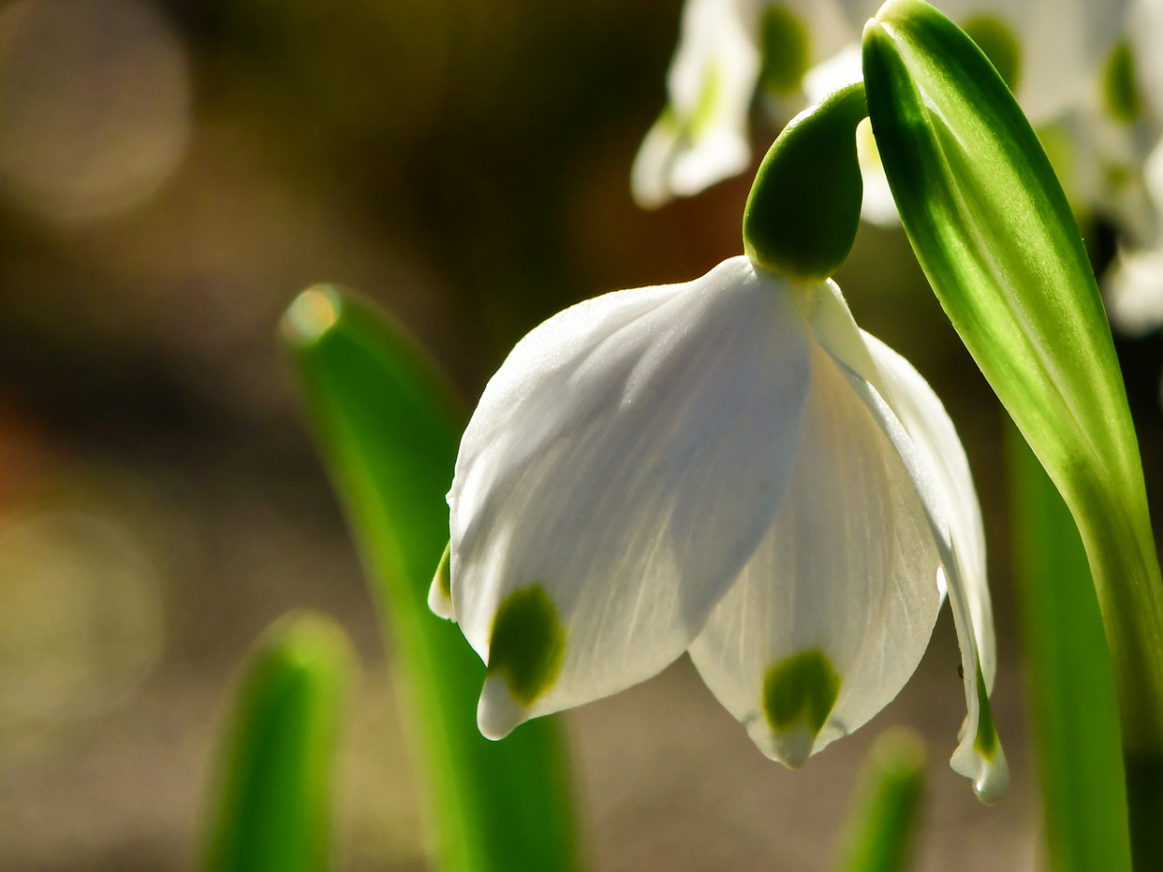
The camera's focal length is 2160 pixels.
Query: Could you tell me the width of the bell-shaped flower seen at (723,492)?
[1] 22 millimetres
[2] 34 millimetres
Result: 1
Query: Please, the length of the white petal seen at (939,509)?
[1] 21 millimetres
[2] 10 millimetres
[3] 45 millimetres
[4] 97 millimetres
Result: 1
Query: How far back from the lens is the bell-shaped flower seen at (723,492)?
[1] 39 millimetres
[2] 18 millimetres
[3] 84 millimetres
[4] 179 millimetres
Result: 3
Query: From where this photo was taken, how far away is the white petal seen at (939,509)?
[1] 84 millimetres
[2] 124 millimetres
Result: 1
